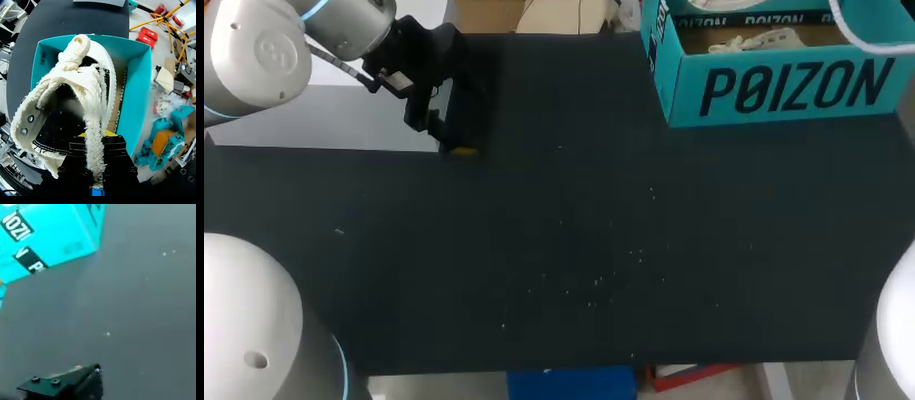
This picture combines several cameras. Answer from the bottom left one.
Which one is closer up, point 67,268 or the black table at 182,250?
the black table at 182,250

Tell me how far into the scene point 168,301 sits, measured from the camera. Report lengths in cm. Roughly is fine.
31 centimeters

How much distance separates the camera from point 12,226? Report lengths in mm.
395 millimeters

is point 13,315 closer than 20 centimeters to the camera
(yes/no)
no

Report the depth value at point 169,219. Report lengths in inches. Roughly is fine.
16 inches

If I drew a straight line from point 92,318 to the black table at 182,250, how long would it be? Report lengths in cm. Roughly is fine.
20 centimeters

